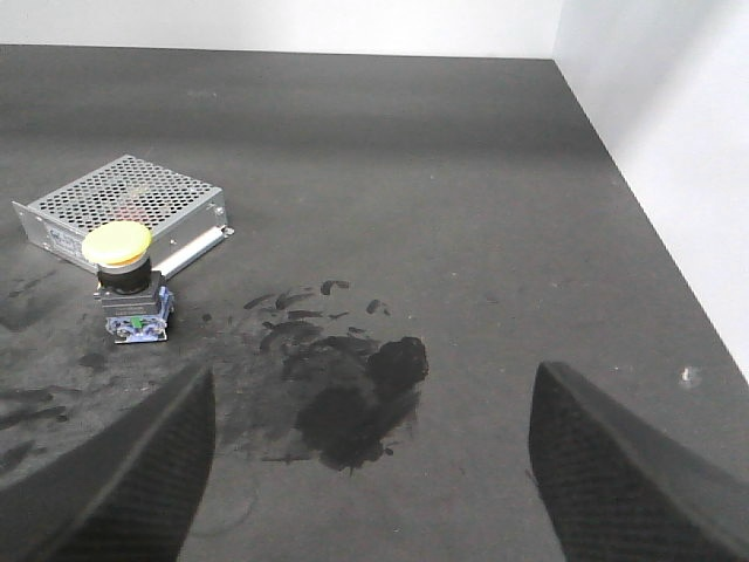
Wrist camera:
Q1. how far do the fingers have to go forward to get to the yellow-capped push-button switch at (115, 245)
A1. 8.7 in

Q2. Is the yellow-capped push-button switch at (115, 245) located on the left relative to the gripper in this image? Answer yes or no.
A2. Yes

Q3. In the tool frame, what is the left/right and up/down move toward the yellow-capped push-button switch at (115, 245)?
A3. 5.8 in left; 1.7 in down

